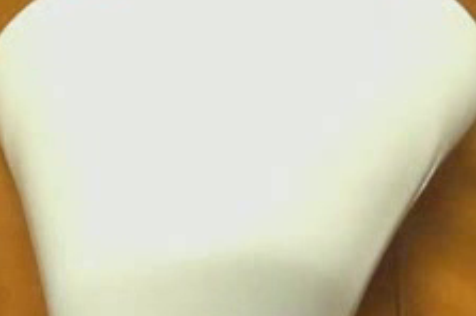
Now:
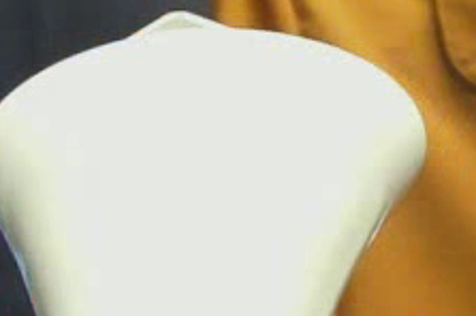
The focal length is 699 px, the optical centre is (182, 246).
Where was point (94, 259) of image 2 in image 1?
moved
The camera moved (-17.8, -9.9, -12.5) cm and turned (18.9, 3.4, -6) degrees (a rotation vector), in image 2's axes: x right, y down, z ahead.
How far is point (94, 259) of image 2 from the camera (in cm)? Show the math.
Match in image 1: it moved, so can't triangulate
Depth ≈ 12.2 cm
